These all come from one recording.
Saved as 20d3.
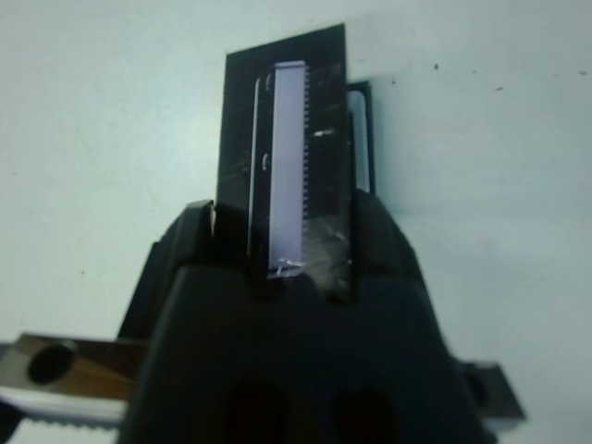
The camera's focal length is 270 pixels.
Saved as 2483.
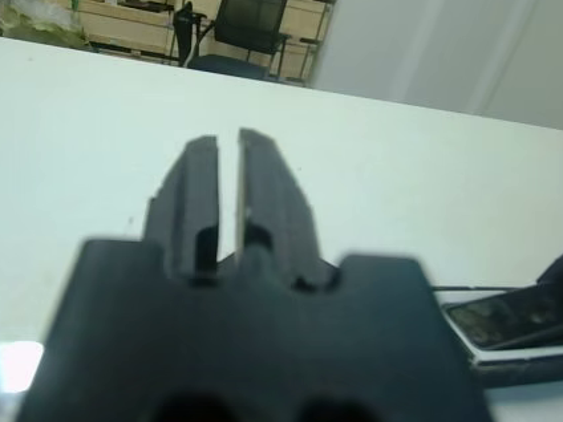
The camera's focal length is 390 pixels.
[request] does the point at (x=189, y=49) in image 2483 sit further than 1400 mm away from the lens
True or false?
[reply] True.
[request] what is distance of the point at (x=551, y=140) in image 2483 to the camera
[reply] 774 mm.
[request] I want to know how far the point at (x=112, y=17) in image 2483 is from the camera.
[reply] 2472 mm.
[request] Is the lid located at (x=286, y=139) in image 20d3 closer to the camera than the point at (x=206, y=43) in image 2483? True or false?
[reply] True.
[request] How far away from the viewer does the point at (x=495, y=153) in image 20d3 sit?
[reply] 142 mm.
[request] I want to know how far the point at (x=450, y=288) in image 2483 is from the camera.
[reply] 254 mm.
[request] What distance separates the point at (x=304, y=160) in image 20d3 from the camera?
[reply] 96 mm.
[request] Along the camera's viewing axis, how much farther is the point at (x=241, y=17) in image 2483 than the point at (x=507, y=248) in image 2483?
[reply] 2116 mm.
